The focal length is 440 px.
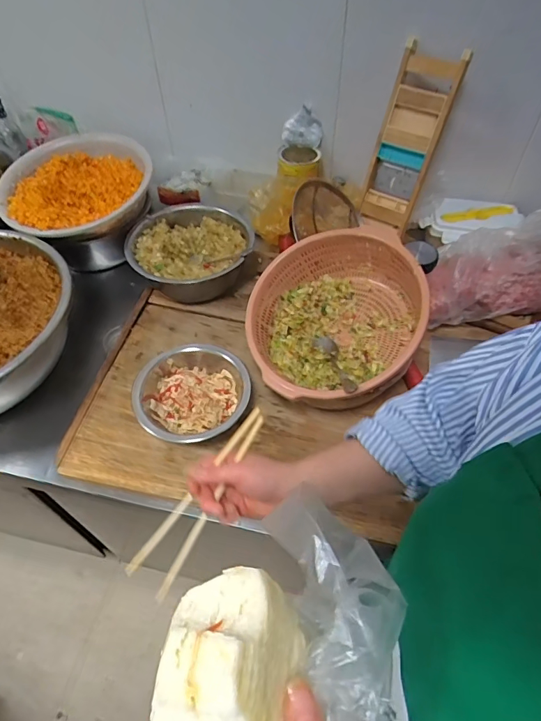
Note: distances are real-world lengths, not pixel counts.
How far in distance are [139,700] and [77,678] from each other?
0.176m

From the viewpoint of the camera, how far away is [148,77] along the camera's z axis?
3.324ft

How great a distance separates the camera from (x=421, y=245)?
0.710 meters

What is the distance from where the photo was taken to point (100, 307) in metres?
1.026

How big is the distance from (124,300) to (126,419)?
383 millimetres

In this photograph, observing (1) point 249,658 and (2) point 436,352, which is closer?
(1) point 249,658

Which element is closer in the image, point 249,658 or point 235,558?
point 249,658

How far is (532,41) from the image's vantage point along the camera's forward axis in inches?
32.17

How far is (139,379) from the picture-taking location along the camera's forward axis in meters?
0.693

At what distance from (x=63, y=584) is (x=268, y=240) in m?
1.175

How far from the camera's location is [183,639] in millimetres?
195

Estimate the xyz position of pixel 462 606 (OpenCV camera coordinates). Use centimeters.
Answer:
(11.0, 14.1, 25.1)

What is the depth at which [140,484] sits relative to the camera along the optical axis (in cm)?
66.4

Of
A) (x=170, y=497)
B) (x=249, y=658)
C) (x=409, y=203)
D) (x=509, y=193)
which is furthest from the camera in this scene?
(x=509, y=193)

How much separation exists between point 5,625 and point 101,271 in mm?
1064

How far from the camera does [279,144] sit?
100.7 centimetres

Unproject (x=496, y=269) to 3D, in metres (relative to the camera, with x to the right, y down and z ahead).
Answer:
(0.396, -0.159, 0.763)

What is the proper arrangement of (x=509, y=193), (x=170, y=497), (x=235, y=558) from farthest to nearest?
(x=235, y=558) > (x=509, y=193) > (x=170, y=497)

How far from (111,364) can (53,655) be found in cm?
94.9

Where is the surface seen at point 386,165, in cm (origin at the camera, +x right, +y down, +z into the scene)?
(23.9, -40.1, 89.8)

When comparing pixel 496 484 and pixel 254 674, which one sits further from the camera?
pixel 496 484

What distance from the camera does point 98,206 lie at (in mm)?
992

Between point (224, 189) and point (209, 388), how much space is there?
51.8cm
